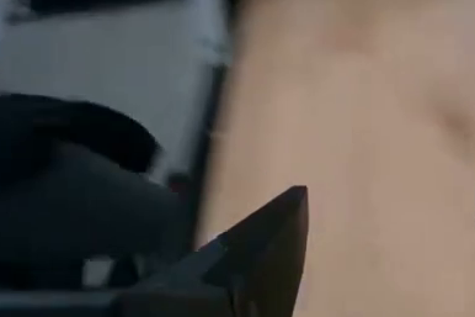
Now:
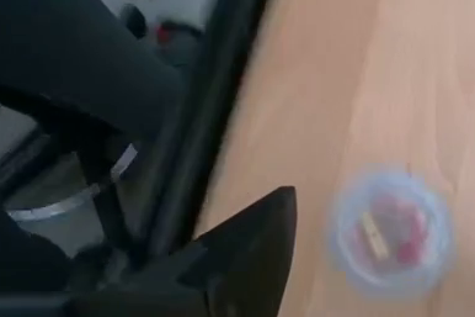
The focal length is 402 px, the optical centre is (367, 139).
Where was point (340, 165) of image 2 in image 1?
hidden
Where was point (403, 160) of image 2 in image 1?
hidden
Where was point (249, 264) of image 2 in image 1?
on the gripper
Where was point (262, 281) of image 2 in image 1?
on the gripper
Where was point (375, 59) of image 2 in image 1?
[252, 180]
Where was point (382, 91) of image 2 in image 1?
[257, 196]
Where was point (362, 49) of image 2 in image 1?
[245, 177]
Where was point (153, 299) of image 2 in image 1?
on the gripper
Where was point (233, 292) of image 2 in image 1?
on the gripper
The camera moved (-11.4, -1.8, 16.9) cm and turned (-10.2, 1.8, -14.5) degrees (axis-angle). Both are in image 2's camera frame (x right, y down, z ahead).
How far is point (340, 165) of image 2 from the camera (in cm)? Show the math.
Same point in image 1: hidden, so can't triangulate
Depth by eye ≈ 16.7 cm
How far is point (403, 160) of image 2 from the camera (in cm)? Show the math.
Same point in image 1: hidden, so can't triangulate
Depth by eye ≈ 16.6 cm
